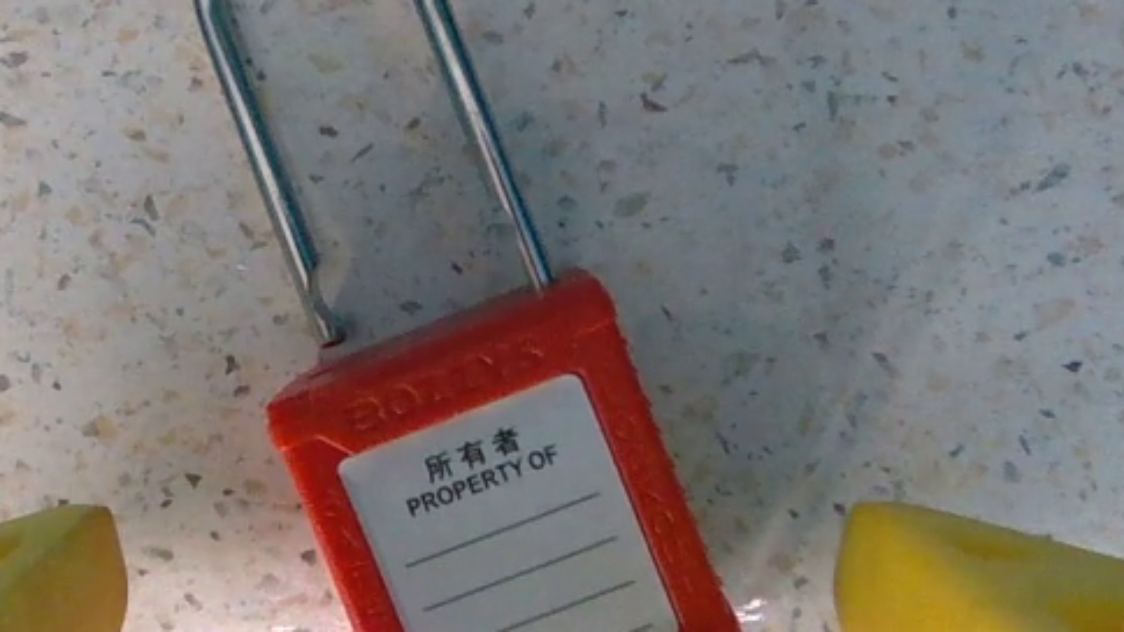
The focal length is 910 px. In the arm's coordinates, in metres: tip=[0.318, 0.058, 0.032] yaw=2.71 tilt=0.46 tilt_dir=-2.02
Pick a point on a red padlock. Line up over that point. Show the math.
Red padlock: pixel (509, 542)
Going straight down, the gripper lands at: (478, 546)
Error right in the image: about 0.003 m
Error up in the image: about 0.000 m
Image right, in the arm's axes = (cos(yaw), sin(yaw)) = (cos(2.71), sin(2.71)) = (-0.908, 0.418)
Image up, in the arm's axes = (-sin(yaw), cos(yaw)) = (-0.418, -0.908)
Move = error right * image right + error up * image up = 0.003 * (-0.908, 0.418) + 0.000 * (-0.418, -0.908) = (-0.003, 0.001) m
Target = tip + move = (0.318, 0.058) + (-0.003, 0.001) = (0.315, 0.059) m
Length of the move = sqrt((-0.003)^2 + 0.001^2) = 0.003 m
Lined up before moving (within 0.02 m)? 0.003 < 0.02, so yes
